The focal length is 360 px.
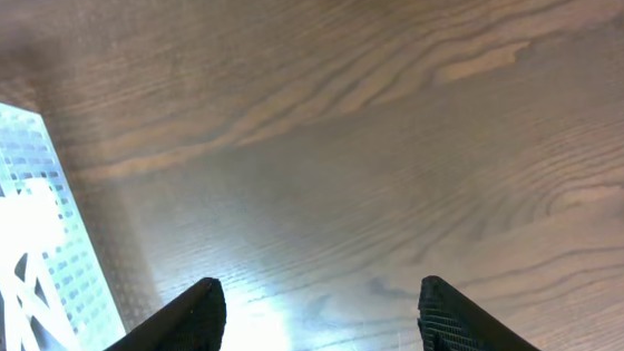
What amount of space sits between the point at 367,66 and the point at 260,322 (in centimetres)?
29.7

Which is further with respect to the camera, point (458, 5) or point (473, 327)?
point (458, 5)

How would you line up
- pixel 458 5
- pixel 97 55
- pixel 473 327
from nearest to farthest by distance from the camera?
pixel 473 327
pixel 97 55
pixel 458 5

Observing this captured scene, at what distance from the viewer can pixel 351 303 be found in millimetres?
396

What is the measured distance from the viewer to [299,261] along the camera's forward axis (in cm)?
38.9

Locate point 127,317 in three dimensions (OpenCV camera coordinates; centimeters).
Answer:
(-19.2, 14.7, 37.6)

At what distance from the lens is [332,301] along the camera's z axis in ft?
1.292

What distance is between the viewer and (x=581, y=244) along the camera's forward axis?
0.415m

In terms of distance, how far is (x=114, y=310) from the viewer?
1.212 feet

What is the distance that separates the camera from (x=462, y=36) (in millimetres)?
390

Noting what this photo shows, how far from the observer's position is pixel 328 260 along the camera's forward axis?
0.391 meters

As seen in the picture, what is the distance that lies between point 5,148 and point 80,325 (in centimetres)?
15.6

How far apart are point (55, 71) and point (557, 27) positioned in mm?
537

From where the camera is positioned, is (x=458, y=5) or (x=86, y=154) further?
(x=458, y=5)

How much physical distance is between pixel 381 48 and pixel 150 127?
254 millimetres

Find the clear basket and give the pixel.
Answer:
[31,147]

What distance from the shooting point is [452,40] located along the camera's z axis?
390 mm

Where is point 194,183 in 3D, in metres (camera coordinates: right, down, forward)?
(-0.121, 0.008, 0.375)
